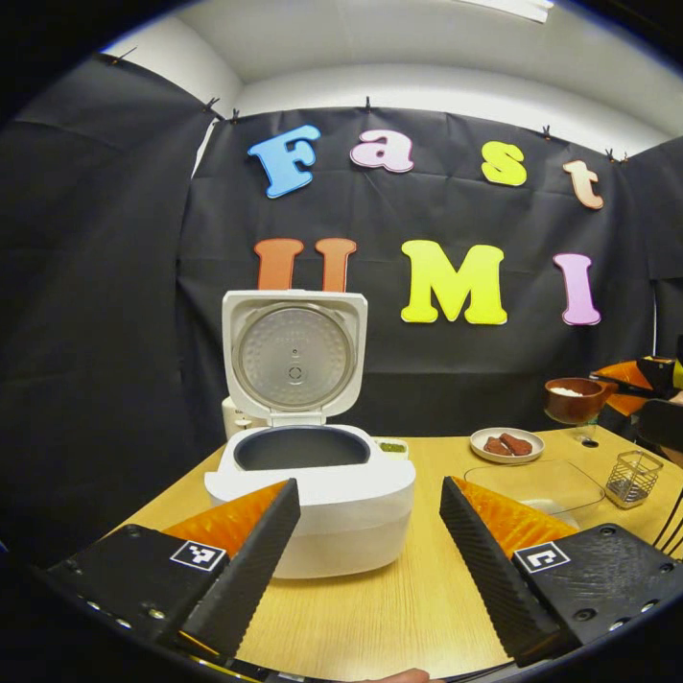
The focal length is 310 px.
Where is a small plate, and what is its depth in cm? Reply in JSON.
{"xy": [480, 437], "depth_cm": 74.8}
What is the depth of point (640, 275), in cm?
80.8
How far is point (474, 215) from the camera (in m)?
0.867
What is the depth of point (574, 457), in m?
0.601
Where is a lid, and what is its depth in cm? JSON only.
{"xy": [292, 329], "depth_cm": 45.6}
